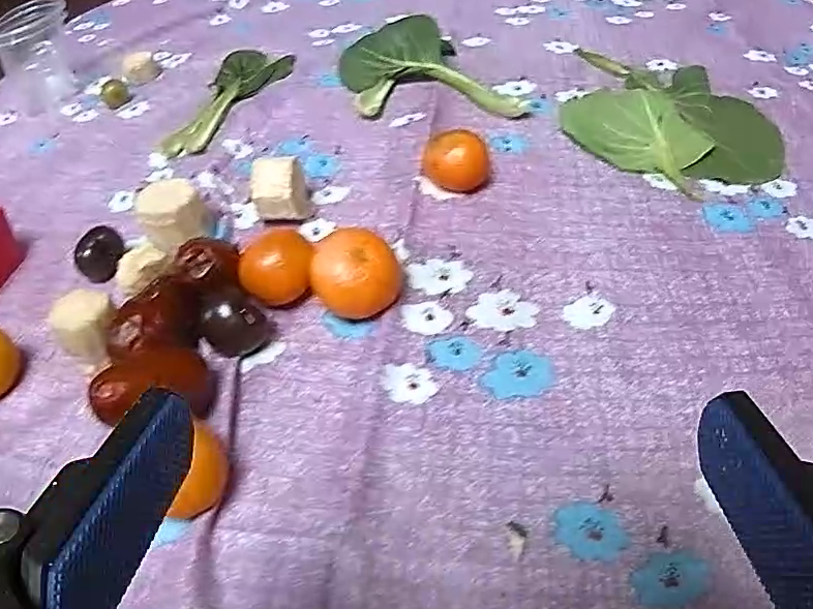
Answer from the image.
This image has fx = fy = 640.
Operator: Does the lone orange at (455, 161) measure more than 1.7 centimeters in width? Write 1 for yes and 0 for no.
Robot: 1
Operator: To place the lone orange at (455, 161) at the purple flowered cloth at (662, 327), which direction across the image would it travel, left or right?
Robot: right
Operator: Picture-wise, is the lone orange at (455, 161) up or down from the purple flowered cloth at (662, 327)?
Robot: up
